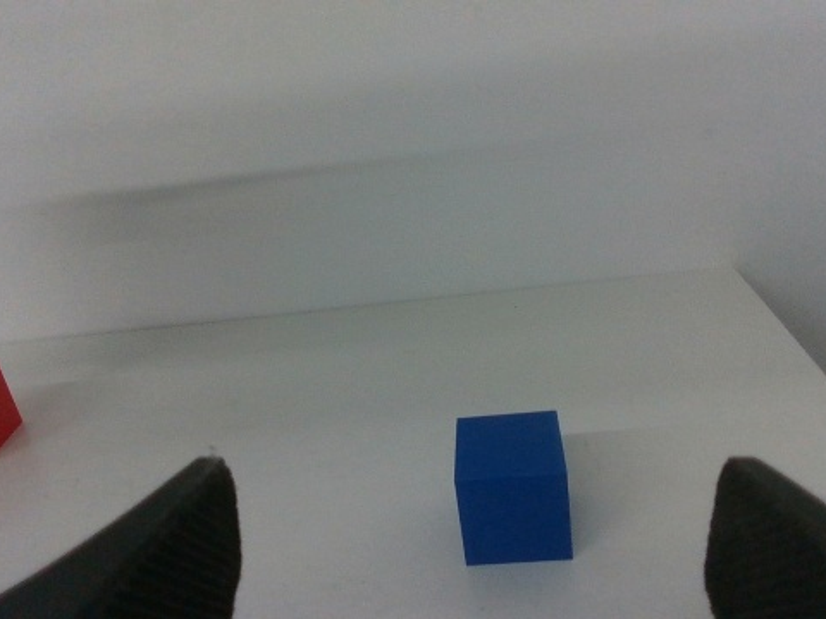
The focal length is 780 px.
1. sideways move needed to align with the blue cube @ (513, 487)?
Right 28 mm.
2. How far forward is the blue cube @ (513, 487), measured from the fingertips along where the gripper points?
Approx. 190 mm.
